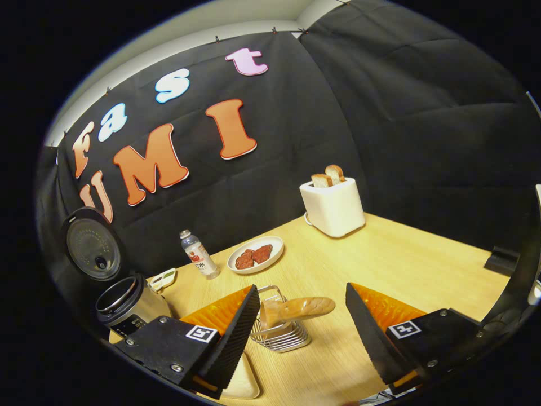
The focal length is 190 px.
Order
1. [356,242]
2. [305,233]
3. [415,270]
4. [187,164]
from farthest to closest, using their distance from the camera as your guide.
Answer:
1. [187,164]
2. [305,233]
3. [356,242]
4. [415,270]

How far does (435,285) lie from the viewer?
17.5 cm

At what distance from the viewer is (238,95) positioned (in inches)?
27.73

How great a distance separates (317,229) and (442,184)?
1.777 ft

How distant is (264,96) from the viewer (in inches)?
28.74

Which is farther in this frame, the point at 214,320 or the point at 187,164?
the point at 187,164

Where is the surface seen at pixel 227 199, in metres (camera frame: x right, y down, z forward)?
(-0.189, -0.016, 0.785)

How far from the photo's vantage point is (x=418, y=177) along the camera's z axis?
546 mm

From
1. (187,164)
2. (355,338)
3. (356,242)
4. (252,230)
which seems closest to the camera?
(355,338)

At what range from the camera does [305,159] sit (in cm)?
82.3

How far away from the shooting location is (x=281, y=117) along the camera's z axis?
0.766 meters

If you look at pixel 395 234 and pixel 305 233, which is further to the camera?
pixel 305 233

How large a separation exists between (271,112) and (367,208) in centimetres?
77.8

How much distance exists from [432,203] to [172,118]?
1.210 meters

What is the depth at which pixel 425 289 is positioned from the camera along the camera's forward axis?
0.599 ft

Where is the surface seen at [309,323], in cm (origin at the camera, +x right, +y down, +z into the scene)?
(5.8, 23.6, 23.9)

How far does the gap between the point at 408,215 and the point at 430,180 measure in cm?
23.6

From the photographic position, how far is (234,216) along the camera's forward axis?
0.802 m

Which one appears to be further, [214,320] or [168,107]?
[168,107]

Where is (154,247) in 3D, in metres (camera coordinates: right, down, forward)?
(-0.607, 0.247, 0.755)

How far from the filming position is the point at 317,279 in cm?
36.3

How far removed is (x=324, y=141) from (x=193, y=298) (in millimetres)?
931

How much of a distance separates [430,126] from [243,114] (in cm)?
78.7
